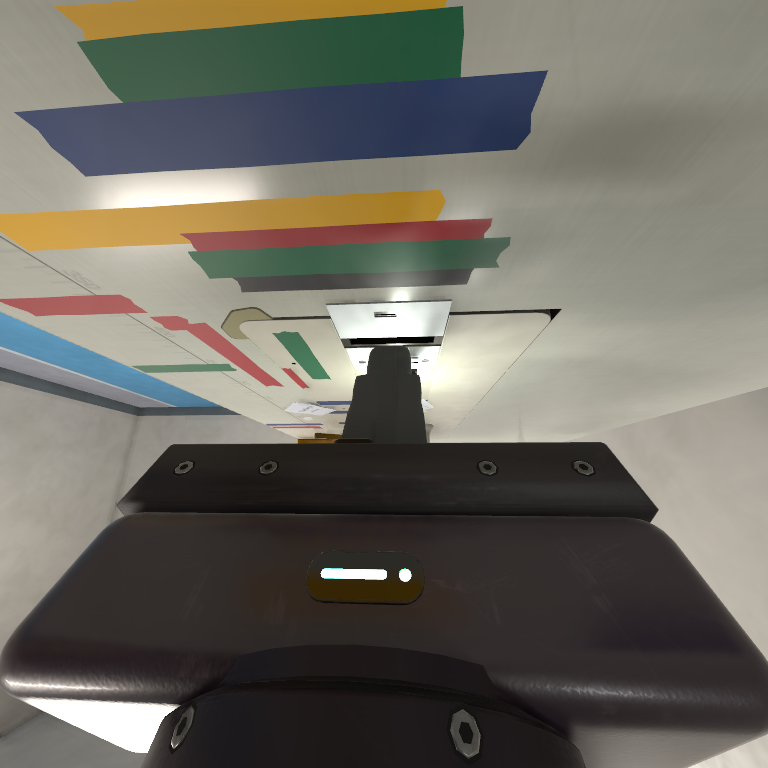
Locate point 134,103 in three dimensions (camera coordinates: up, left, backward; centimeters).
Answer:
(6.8, 6.0, -7.5)

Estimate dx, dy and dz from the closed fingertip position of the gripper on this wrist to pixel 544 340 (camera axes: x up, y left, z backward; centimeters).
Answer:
(1.7, -9.8, -3.3)

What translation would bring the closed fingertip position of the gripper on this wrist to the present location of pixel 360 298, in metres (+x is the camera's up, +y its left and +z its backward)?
(0.031, 0.015, 0.010)

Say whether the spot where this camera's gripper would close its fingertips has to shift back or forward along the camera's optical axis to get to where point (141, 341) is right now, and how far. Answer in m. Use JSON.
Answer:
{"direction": "forward", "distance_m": 0.037}

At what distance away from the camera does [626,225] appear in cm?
10.9

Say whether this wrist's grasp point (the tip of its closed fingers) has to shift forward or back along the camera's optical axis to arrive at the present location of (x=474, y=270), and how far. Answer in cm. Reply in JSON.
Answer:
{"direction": "back", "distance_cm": 3.1}

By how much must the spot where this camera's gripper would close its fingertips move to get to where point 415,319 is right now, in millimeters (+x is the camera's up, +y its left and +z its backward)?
(24, -14, -6)

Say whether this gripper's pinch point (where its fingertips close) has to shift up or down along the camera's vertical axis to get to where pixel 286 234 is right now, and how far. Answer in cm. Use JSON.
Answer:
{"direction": "up", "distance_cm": 4.4}

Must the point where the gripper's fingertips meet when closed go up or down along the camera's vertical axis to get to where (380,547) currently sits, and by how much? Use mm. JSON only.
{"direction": "down", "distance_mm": 40}

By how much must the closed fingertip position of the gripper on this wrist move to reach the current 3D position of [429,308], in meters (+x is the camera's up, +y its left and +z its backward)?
(0.028, -0.020, 0.005)

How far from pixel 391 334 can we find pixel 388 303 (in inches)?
1.33

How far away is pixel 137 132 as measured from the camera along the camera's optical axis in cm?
8.1

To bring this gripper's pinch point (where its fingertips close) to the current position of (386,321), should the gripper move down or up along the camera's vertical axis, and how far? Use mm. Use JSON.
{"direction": "up", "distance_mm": 24}

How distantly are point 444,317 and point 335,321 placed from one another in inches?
2.36

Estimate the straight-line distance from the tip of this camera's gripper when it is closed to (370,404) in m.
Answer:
0.054

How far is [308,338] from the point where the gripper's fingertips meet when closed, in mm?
61

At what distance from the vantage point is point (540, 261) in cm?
12.7

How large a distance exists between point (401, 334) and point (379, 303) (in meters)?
0.036

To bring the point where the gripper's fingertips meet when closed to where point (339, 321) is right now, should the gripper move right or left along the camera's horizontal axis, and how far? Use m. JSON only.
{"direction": "left", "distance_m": 0.028}

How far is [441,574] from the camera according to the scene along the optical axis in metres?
0.050
